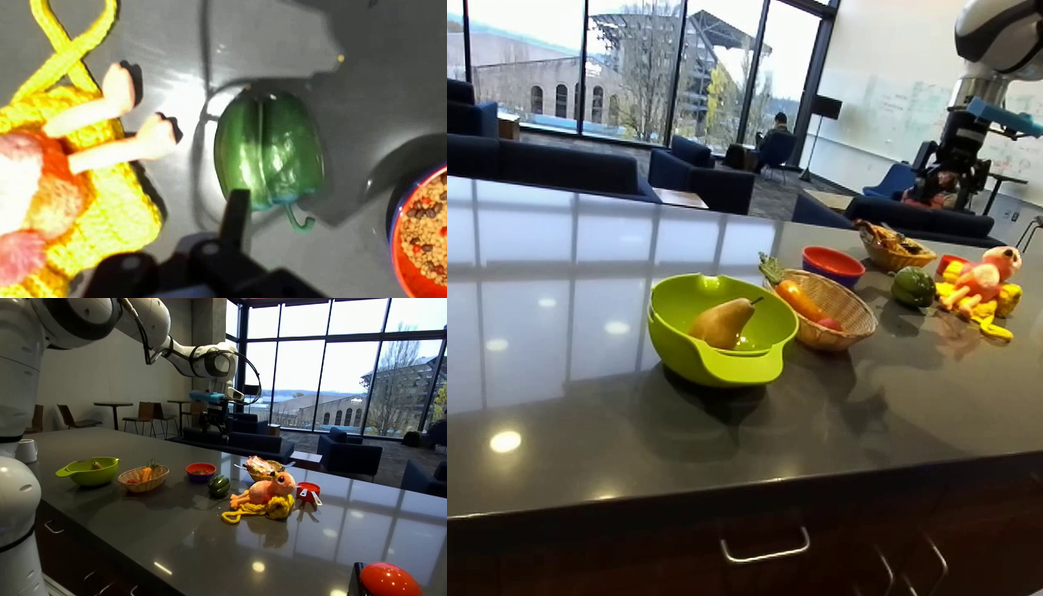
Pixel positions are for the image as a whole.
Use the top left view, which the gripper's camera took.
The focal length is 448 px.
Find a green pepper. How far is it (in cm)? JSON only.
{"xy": [268, 148], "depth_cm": 28.4}
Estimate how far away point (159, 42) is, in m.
0.349
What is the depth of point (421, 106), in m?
0.376
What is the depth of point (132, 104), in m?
0.340
